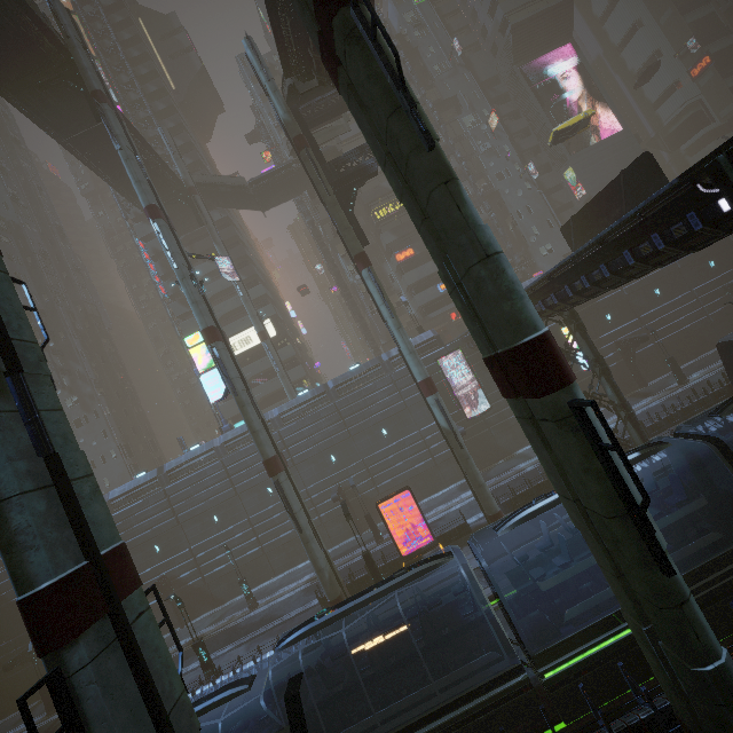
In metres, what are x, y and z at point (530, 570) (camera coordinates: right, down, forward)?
(5.15, 6.40, 11.48)

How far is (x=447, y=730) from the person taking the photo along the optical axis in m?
10.2

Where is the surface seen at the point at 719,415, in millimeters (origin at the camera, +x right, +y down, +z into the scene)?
(11599, 1598, 12031)

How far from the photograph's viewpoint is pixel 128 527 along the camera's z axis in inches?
1352

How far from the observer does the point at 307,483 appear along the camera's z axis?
3466cm

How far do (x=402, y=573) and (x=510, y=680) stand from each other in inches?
154

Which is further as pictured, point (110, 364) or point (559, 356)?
point (110, 364)

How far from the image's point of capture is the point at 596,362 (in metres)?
21.9

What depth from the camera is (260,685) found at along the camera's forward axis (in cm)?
1287

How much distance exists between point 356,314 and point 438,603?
1576 inches

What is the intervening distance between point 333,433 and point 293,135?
24.1 m

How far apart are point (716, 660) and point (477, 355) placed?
29.9 metres

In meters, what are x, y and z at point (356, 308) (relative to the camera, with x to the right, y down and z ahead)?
(-1.29, -7.69, 48.75)

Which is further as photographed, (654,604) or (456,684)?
(456,684)

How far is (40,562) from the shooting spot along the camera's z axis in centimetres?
685

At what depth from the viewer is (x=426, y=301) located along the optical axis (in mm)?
45688

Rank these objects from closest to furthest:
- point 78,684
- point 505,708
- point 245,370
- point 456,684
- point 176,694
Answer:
point 78,684 < point 176,694 < point 505,708 < point 456,684 < point 245,370

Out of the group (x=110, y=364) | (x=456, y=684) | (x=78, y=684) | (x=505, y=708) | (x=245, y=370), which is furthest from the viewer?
(x=110, y=364)

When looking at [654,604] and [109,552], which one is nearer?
[654,604]

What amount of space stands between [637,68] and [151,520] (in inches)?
3830

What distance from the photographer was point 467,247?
7.26 meters

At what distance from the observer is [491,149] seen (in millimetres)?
50219

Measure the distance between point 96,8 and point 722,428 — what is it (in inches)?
3376
